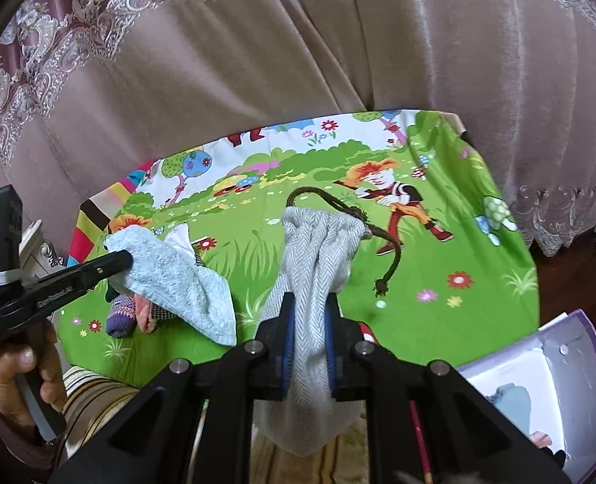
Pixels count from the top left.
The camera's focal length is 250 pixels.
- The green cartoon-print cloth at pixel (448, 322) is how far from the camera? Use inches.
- Approximately 8.8 inches
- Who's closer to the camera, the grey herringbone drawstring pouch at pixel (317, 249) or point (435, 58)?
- The grey herringbone drawstring pouch at pixel (317, 249)
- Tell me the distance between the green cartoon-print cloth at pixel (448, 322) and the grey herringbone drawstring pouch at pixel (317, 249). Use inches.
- Approximately 8.0 inches
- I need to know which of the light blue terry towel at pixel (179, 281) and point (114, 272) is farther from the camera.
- The light blue terry towel at pixel (179, 281)
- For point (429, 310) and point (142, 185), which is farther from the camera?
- Point (142, 185)
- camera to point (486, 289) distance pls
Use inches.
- Approximately 9.1 inches
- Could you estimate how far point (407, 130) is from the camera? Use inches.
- Approximately 18.9 inches
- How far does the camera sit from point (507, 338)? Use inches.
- Approximately 7.2 inches
